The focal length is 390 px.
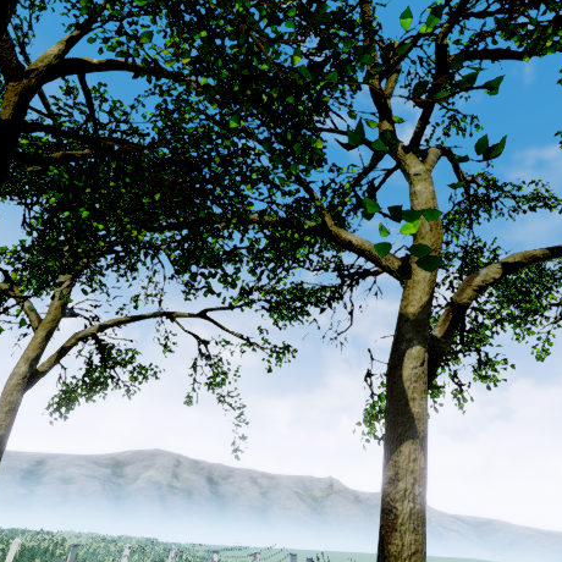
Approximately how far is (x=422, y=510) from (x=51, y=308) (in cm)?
2128

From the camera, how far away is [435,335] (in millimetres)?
7582

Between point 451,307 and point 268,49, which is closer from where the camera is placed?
point 268,49

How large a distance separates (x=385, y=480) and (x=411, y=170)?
7049 mm

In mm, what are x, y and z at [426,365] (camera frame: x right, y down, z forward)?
(2720, 1543, 6985)

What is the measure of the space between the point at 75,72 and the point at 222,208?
16.8ft

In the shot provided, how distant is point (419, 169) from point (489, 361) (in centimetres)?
759

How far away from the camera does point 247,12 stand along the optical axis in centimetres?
676

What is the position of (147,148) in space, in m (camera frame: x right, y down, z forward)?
(-2.86, -2.93, 8.83)

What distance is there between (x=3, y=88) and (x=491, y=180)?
2454 cm

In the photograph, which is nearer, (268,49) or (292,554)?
(268,49)

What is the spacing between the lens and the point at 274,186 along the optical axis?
8.46 m

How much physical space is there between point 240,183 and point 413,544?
7.51m

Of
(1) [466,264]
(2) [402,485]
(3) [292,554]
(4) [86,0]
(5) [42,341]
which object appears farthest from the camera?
(3) [292,554]

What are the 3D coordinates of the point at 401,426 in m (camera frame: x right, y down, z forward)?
(2.05, 2.43, 6.44)

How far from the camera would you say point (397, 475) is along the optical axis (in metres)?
6.17

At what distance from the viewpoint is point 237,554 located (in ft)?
170

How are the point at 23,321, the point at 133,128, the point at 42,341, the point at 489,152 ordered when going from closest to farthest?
the point at 489,152 → the point at 23,321 → the point at 133,128 → the point at 42,341

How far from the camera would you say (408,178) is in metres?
9.60

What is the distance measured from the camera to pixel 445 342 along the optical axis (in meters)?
7.46

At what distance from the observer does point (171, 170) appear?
1394 cm

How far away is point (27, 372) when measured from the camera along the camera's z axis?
20.3 meters

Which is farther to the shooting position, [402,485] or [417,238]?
[417,238]
